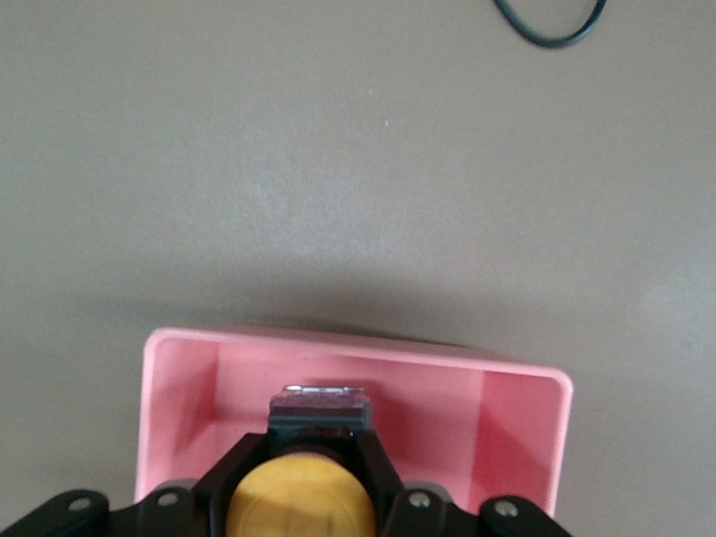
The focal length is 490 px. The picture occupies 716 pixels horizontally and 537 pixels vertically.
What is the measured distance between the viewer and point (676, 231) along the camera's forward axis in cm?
24.0

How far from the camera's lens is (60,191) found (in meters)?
0.226

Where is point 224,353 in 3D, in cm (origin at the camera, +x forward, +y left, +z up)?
(22.9, 6.3, -4.0)

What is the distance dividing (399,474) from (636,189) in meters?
0.188

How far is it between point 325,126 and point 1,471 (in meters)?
0.228

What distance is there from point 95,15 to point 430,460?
0.859ft

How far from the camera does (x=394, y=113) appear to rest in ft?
0.762

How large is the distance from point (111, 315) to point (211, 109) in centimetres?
10.8

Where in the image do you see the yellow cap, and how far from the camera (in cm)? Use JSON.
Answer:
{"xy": [302, 518], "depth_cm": 11.9}

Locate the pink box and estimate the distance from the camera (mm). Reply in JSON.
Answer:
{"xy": [519, 414], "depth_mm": 201}

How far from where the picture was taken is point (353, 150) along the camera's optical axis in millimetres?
232

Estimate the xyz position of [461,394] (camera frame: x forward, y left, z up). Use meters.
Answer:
(0.235, -0.049, -0.060)

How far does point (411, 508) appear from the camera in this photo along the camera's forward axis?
112mm

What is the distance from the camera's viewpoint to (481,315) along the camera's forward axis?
9.32 inches

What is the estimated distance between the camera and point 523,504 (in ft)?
0.363

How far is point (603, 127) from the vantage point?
23.7 centimetres
